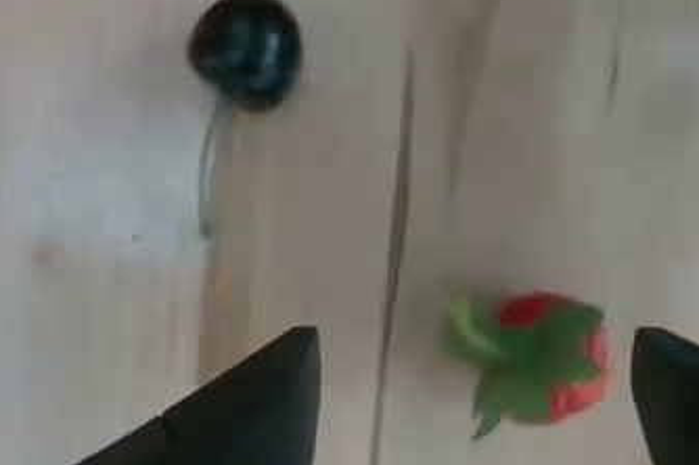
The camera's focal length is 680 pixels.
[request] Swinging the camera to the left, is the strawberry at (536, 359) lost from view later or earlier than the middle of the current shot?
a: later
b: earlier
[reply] b
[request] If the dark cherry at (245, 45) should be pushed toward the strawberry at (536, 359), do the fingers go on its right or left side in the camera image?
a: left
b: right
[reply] a
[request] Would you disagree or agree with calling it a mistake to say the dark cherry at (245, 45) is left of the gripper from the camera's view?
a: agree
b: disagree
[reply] b
